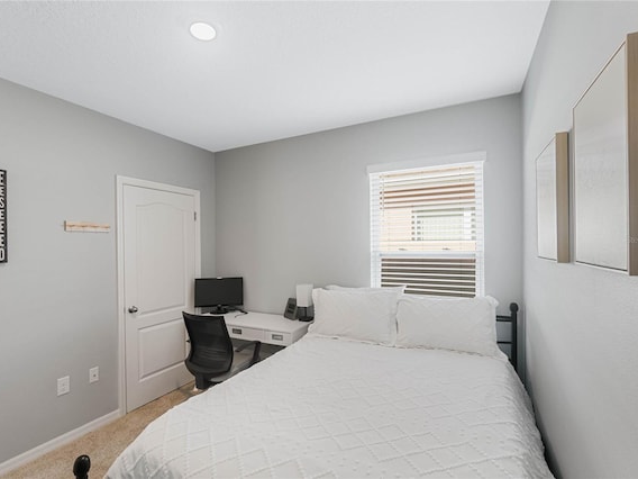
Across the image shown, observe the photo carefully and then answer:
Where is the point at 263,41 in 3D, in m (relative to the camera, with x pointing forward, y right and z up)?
(1.81, -0.31, 1.11)

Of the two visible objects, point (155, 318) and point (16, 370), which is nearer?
point (16, 370)

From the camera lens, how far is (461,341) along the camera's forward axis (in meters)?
2.29

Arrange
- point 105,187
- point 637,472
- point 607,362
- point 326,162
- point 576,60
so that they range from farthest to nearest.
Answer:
point 326,162 > point 105,187 > point 576,60 > point 607,362 > point 637,472

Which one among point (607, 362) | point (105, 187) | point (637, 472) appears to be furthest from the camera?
point (105, 187)

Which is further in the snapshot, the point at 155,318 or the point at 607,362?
the point at 155,318

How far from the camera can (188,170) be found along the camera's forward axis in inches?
142

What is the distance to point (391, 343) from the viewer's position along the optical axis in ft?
8.21

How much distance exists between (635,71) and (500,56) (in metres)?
1.64

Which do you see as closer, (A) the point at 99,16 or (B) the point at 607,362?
(B) the point at 607,362

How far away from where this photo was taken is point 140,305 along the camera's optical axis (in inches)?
120

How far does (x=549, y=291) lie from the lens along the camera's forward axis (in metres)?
1.62

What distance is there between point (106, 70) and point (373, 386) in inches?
100

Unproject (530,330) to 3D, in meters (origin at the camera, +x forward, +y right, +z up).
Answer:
(2.18, 1.38, -0.59)

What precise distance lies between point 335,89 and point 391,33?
682mm

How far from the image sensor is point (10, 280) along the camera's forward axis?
213 centimetres

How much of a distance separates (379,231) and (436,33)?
5.46ft

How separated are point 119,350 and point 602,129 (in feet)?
11.2

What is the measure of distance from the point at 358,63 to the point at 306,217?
1.66 metres

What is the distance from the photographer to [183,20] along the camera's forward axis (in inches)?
64.0

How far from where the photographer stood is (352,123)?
3.11 meters

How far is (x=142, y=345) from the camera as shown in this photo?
3.03 m

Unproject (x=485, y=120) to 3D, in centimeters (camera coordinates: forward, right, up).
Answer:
(266, 133, 95)
